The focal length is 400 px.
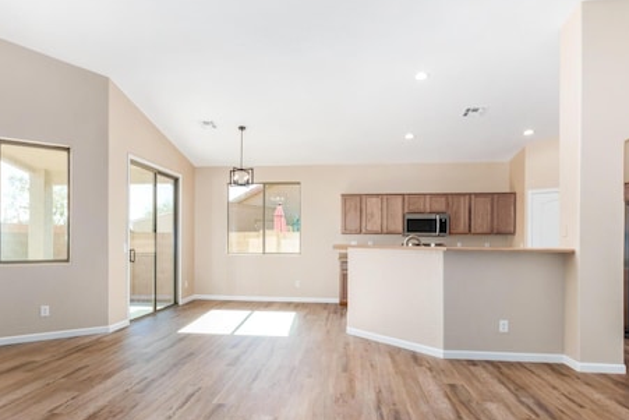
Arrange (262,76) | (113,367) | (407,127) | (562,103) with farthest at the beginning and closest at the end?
(407,127) → (262,76) → (562,103) → (113,367)

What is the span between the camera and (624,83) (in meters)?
3.90

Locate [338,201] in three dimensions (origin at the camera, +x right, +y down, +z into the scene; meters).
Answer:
(0.44, -0.14, 7.94)

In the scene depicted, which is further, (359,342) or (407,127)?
(407,127)

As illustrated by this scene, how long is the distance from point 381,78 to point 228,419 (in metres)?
4.19

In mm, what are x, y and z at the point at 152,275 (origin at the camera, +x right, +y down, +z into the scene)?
(-2663, 1083, 6407)

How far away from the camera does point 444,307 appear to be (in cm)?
417

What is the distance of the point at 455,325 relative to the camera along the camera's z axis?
13.6 feet

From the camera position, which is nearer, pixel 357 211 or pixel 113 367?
pixel 113 367

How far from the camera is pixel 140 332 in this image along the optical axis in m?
4.97

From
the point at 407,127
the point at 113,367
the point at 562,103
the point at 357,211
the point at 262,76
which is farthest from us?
the point at 357,211

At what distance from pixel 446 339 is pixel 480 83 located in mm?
3200

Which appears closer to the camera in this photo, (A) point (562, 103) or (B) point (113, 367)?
(B) point (113, 367)

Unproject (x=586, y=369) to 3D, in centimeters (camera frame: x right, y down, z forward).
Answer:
(245, 145, 373)

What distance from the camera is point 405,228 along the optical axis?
754cm

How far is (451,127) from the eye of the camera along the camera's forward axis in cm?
651

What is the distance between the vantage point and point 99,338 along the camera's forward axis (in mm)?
4643

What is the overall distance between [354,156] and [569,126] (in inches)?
155

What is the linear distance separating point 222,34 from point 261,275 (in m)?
4.78

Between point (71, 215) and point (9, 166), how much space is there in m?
0.85

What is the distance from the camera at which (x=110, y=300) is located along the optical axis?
498cm

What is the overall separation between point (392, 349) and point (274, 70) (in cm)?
353

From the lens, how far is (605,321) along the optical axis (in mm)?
3783
